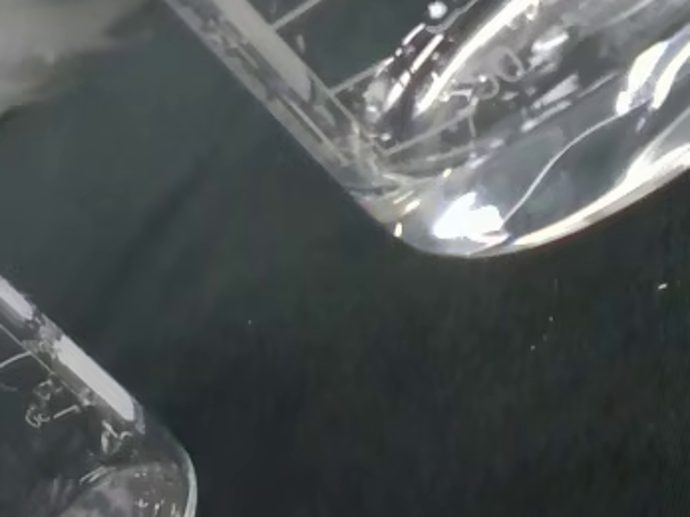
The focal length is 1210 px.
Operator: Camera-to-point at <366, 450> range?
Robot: Roughly 8.5 in.
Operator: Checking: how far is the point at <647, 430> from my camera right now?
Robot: About 6.9 in from the camera.
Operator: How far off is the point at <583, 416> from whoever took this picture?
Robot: Estimated at 7.3 in.
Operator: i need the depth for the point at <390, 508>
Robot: I'd estimate 7.8 in.
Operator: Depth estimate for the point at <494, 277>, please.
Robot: I'd estimate 9.0 in.
